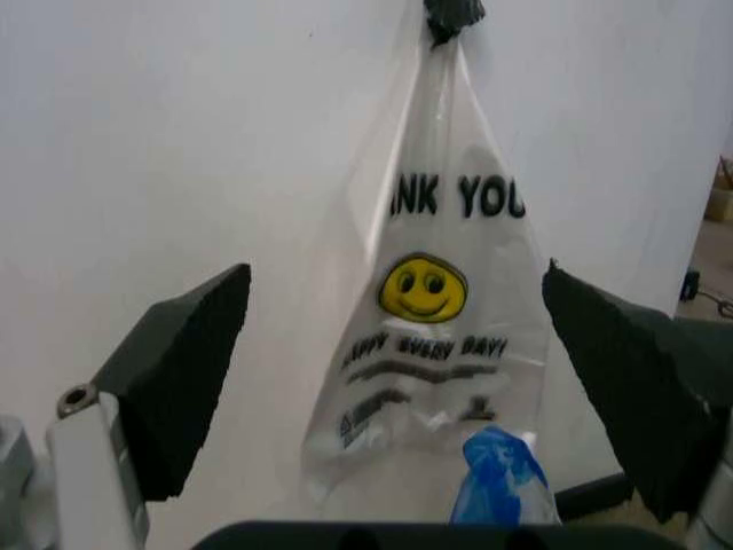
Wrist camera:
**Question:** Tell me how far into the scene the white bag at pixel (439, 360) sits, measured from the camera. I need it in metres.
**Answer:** Somewhere near 0.456 m.

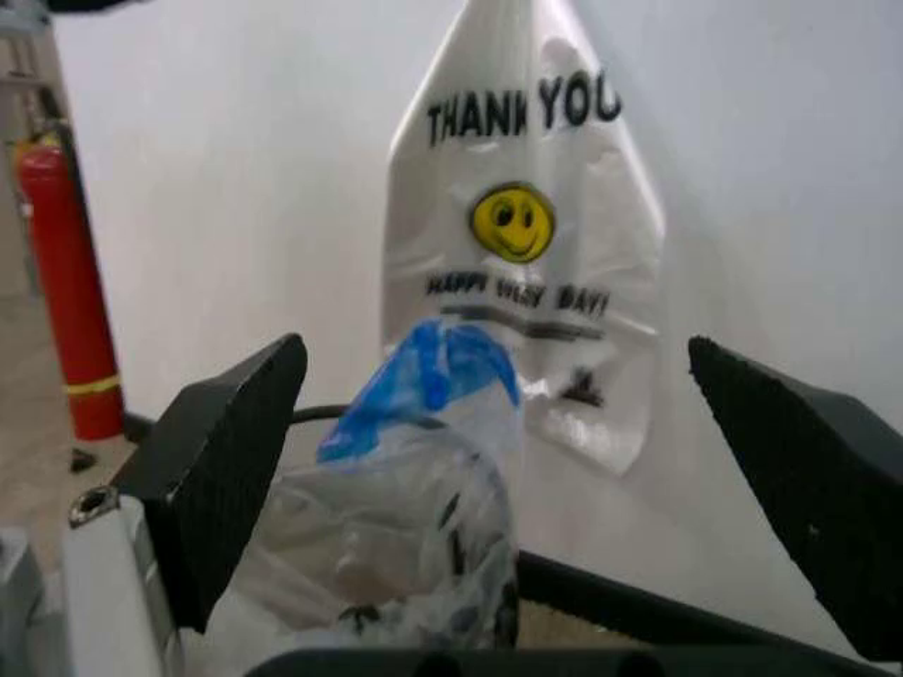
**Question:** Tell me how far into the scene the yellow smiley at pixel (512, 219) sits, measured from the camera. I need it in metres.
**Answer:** Somewhere near 0.499 m.

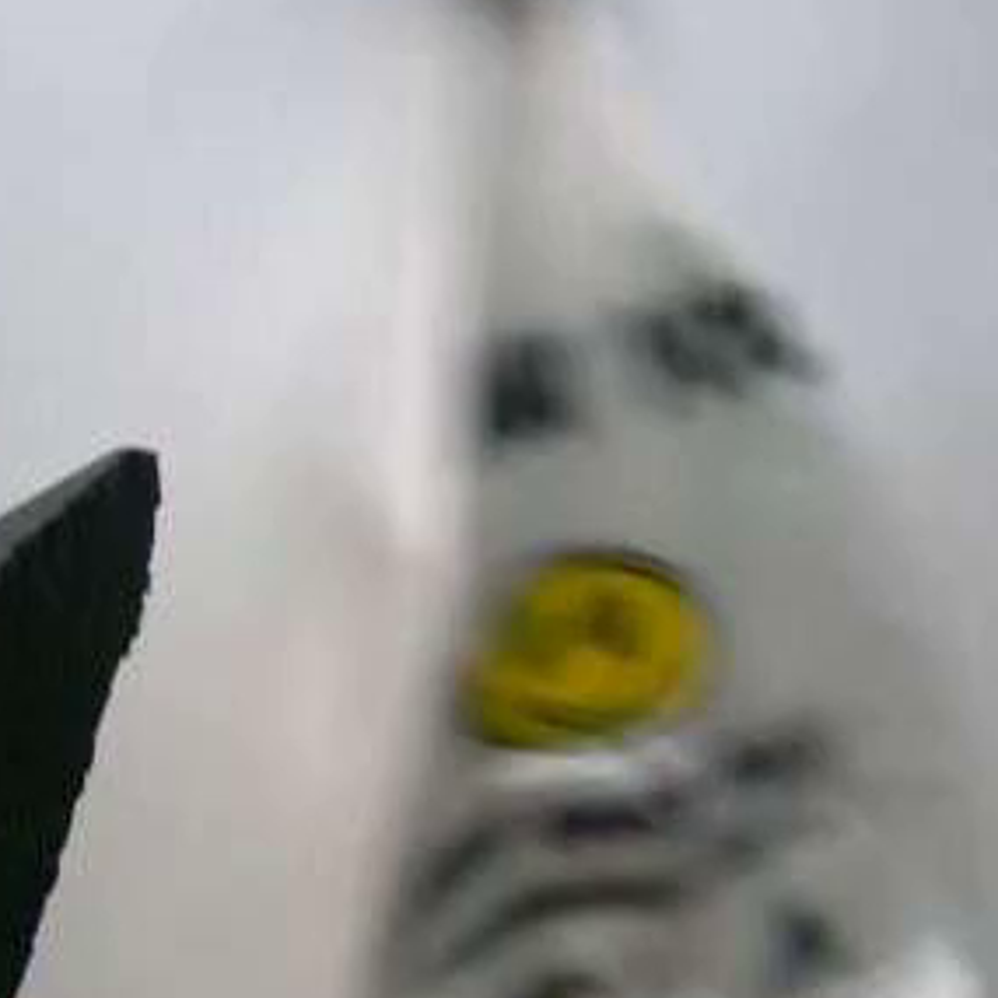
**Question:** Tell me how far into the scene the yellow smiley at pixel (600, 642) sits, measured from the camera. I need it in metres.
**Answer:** Somewhere near 0.474 m.

